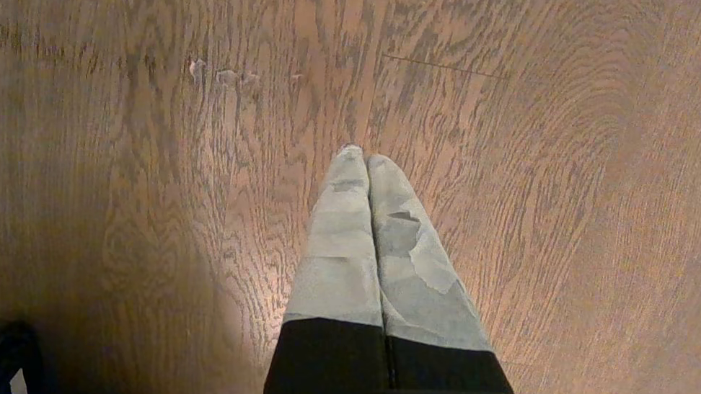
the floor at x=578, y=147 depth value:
52.3 centimeters
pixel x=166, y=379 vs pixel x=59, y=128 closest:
pixel x=59, y=128
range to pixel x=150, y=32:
45.1 centimeters
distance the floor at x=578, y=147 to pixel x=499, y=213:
10.9 centimeters
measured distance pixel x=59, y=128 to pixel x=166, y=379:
32.8 centimeters
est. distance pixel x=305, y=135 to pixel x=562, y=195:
29.6 centimeters
